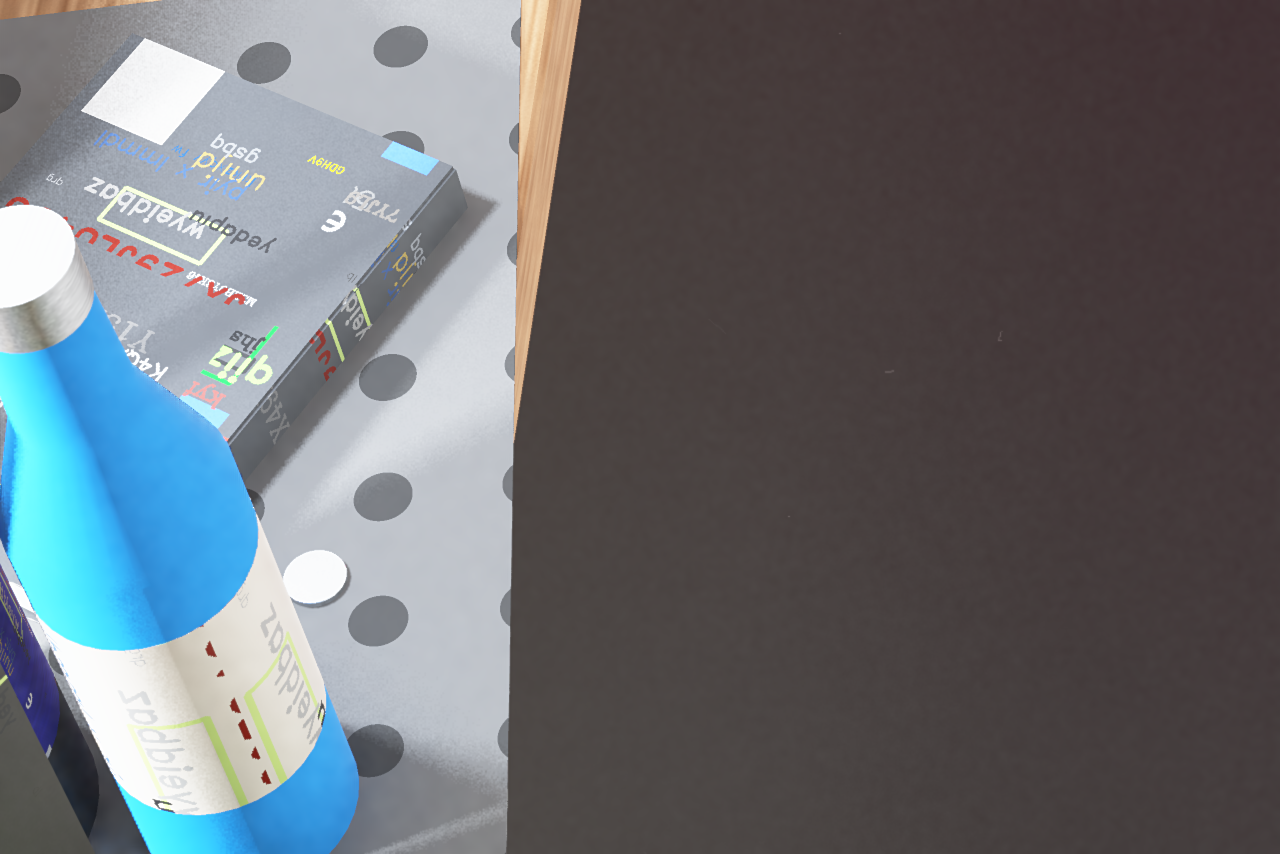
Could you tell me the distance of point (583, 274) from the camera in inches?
98.16

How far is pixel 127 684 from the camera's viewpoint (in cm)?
111.1

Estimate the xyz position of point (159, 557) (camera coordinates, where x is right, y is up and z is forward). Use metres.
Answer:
(-0.115, -0.031, 1.077)

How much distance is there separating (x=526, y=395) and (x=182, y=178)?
1131mm

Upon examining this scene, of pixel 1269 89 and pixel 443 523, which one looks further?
pixel 1269 89

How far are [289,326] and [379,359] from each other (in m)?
0.03

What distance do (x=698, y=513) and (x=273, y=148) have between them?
1.07 m

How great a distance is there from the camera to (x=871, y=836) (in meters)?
2.24

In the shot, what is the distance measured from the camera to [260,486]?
4.168ft

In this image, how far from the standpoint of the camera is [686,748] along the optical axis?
7.518ft

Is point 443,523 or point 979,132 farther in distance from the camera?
point 979,132

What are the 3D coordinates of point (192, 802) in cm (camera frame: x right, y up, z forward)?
(-11.4, -9.6, 115.2)

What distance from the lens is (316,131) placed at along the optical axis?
132.4 cm

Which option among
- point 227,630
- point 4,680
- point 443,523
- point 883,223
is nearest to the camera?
point 4,680

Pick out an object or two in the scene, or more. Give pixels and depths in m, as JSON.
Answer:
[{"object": "coin", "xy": [315, 578], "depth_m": 1.245}]

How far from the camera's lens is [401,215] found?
4.259 ft

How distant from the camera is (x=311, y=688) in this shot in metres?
1.16

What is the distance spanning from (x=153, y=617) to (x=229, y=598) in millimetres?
22
